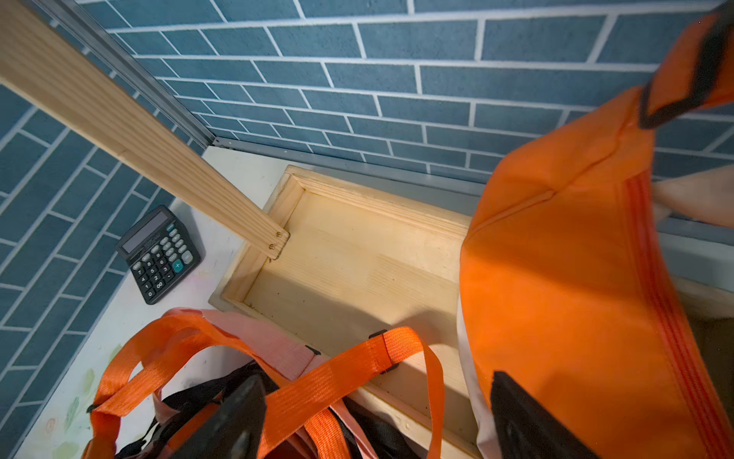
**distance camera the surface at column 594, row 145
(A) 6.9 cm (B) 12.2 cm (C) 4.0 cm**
B

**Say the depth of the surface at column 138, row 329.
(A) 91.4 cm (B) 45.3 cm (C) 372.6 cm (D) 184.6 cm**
B

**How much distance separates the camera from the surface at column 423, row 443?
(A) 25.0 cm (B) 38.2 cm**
A

